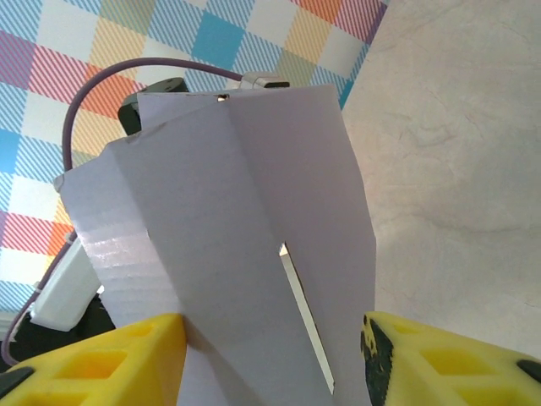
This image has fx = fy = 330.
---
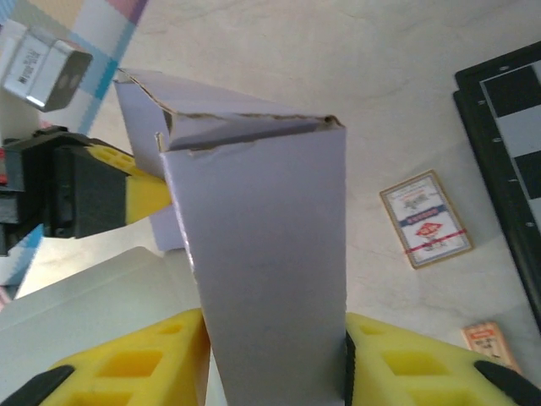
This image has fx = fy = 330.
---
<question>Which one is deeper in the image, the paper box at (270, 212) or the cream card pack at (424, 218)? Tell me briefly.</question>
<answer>The more distant is the cream card pack.</answer>
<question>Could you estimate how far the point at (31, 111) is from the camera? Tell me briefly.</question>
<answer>The depth is 21.8 centimetres.</answer>
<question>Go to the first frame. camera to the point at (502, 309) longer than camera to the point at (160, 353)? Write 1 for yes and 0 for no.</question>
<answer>1</answer>
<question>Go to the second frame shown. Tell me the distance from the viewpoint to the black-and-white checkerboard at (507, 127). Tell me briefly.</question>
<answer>29.6 centimetres or so.</answer>
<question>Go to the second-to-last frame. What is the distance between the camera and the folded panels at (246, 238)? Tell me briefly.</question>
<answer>Close to 8.7 centimetres.</answer>
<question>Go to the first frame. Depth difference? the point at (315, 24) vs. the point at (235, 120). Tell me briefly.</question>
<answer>62.8 centimetres.</answer>
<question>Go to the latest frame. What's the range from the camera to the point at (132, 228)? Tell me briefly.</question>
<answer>I'd estimate 54.1 centimetres.</answer>
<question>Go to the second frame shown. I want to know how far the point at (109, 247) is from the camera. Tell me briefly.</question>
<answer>I'd say 55.6 centimetres.</answer>
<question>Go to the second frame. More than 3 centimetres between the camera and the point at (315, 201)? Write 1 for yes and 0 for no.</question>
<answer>1</answer>
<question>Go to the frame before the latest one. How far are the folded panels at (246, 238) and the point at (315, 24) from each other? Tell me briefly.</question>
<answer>Straight line: 74.6 centimetres.</answer>
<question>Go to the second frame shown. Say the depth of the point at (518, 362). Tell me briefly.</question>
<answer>29.1 centimetres or so.</answer>
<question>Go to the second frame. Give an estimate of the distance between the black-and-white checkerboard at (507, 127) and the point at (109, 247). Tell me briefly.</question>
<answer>Around 56.5 centimetres.</answer>
